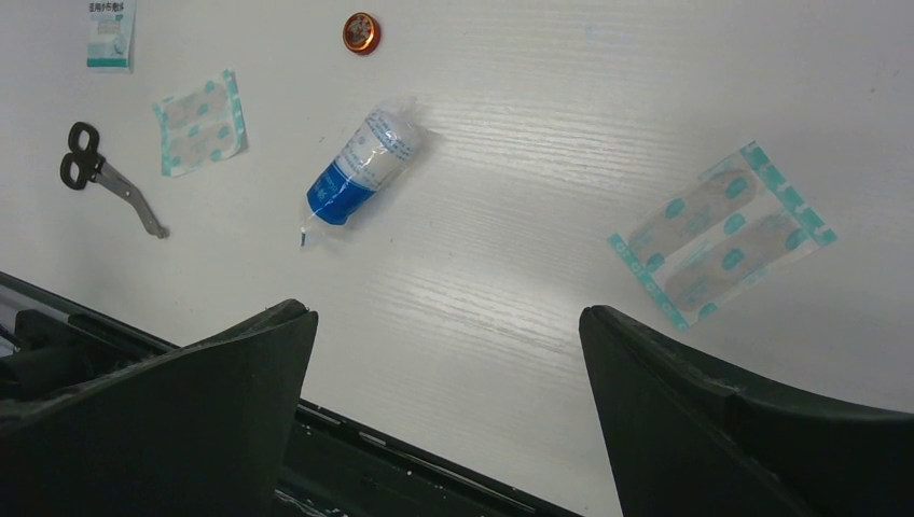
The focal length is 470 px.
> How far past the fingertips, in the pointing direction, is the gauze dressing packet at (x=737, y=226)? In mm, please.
Still 87 mm.
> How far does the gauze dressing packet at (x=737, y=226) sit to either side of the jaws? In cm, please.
15.2 cm right.
